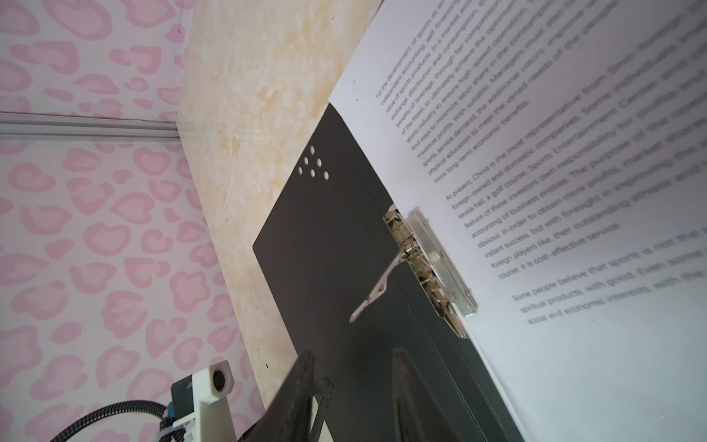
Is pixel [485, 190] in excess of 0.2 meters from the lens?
Nope
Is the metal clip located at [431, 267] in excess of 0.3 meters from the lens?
Nope
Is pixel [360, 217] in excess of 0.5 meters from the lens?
Nope
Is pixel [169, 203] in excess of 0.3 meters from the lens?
Yep
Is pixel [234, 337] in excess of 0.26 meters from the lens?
Yep
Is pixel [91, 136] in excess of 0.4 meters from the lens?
Yep
